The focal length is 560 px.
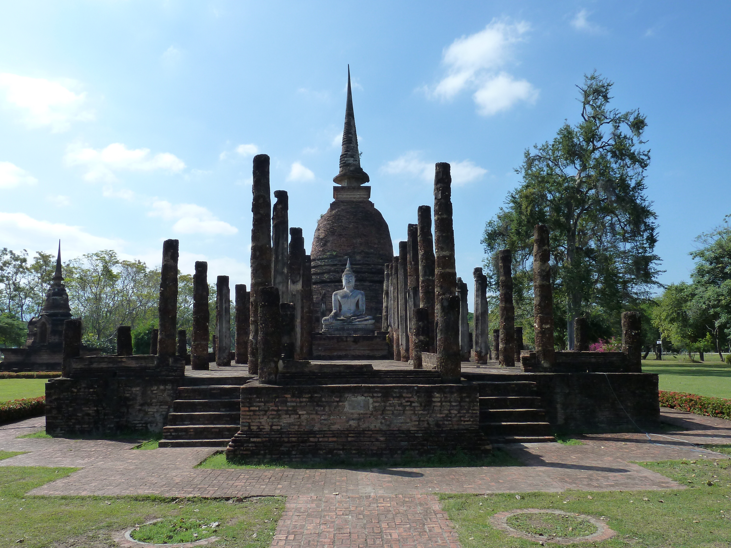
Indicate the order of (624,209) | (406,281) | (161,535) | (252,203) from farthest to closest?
(624,209), (406,281), (252,203), (161,535)

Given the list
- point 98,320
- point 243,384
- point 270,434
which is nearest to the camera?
point 270,434

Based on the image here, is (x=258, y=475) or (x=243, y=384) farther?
(x=243, y=384)

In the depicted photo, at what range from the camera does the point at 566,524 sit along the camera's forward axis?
5.68m

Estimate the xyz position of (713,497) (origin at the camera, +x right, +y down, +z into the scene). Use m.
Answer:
(4.06, 2.61, 6.56)

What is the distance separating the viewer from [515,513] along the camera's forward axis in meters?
6.06

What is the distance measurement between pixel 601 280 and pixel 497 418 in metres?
21.2

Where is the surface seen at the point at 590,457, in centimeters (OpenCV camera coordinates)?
(357, 292, 892)

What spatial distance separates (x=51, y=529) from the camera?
18.4 feet

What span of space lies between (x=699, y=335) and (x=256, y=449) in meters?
43.5

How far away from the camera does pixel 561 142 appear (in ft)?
102

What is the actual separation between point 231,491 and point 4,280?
55298 mm

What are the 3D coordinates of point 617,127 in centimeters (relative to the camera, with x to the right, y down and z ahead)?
(1361, -790, 3037)

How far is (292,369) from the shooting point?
10.1 m

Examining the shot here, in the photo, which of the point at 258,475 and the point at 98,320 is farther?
the point at 98,320

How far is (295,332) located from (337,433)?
5.48 m

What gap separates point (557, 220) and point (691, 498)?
24.7 metres

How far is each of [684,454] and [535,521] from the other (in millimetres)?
4722

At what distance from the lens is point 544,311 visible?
13109 mm

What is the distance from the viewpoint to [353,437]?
8991 mm

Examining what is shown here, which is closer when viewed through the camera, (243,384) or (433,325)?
(243,384)

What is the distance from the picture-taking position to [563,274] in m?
28.0

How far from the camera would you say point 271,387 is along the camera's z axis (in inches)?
357
